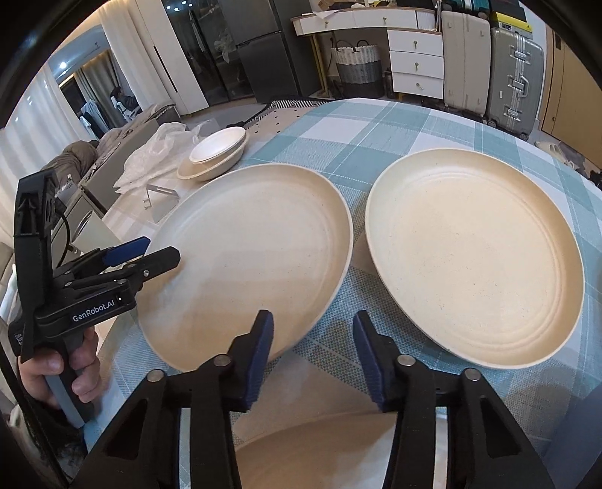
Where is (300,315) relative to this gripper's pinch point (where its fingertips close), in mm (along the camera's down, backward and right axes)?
(4, -32, -9)

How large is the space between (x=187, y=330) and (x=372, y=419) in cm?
16.3

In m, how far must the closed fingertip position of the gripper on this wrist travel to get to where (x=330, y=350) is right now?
0.037

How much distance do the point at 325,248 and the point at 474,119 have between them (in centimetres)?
178.7

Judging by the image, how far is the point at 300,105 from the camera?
165.5cm

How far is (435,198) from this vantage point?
19.3cm

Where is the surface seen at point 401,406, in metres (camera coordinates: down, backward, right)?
(0.049, -0.060, 0.029)

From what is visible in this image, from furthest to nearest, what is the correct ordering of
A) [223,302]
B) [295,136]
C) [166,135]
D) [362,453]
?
[166,135] > [295,136] > [223,302] > [362,453]

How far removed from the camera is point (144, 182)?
1.936ft

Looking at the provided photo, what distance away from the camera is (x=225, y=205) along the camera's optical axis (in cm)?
24.9

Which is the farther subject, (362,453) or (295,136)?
(295,136)

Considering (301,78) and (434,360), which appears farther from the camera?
(301,78)

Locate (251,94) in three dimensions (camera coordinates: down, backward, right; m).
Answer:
(-1.848, -2.043, -0.687)

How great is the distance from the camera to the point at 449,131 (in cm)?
26.1

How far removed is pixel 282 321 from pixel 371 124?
305mm

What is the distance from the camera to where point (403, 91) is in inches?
51.87

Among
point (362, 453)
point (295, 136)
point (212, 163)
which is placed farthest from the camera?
point (212, 163)

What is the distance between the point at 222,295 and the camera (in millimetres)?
189

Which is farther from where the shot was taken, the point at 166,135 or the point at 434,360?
the point at 166,135

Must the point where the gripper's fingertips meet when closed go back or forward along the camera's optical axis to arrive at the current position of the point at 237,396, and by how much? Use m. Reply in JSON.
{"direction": "back", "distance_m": 0.067}

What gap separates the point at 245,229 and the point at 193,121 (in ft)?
10.134

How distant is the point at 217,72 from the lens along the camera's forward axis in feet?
6.018

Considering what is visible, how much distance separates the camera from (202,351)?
6.24 inches

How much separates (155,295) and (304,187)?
192 mm

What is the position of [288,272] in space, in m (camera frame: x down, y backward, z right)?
(0.011, -0.186, -0.019)

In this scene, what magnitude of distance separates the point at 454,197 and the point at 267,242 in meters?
0.188

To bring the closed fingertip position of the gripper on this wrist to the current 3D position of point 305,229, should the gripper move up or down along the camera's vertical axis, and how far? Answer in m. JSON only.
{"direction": "up", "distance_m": 0.063}
